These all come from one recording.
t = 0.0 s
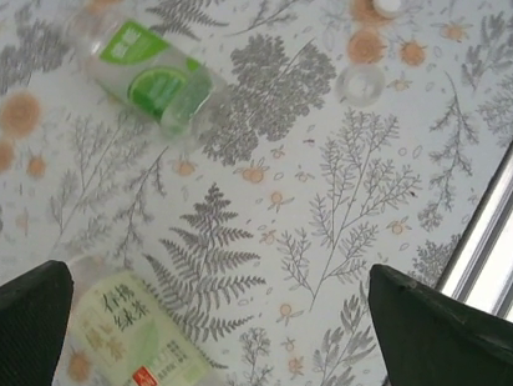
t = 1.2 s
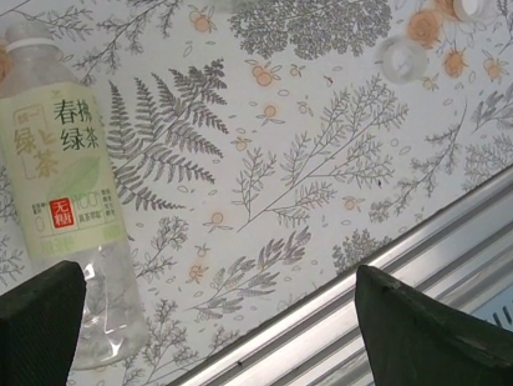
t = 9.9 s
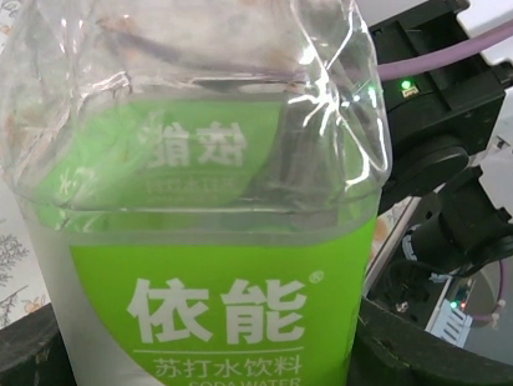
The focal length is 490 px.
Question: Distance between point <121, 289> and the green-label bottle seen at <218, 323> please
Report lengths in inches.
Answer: 0.6 inches

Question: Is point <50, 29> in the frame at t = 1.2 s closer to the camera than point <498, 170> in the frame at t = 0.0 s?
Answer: yes

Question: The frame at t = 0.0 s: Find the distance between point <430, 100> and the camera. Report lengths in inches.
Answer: 16.2 inches

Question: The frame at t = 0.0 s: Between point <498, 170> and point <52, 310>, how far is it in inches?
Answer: 14.4 inches

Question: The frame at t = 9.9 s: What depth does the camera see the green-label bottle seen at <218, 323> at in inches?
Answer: 2.8 inches

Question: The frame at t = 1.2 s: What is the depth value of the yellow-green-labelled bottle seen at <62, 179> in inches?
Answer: 10.8 inches

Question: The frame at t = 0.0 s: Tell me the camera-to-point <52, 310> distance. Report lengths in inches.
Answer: 5.1 inches

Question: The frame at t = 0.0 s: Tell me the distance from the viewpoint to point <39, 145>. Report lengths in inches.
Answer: 16.5 inches

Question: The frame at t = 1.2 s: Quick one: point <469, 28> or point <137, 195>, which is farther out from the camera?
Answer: point <469, 28>

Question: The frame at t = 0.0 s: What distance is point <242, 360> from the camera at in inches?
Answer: 14.8 inches

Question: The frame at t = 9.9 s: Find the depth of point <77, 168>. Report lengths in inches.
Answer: 2.5 inches

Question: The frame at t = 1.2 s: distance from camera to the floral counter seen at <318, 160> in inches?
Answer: 15.1 inches

